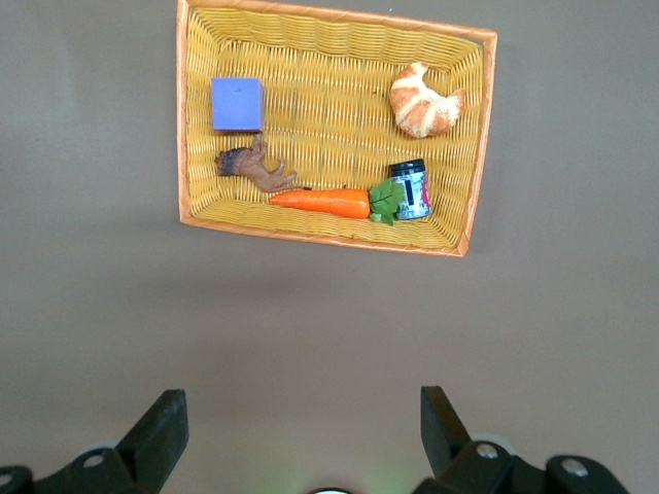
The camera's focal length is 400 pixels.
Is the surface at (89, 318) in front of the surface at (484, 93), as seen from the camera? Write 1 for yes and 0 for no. 0
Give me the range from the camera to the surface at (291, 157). 22.7 inches
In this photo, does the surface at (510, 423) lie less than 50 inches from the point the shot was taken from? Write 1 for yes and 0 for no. 1
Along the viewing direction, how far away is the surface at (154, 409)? 5.1 inches
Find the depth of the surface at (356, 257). 23.6 inches
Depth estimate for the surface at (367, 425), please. 25.6 inches
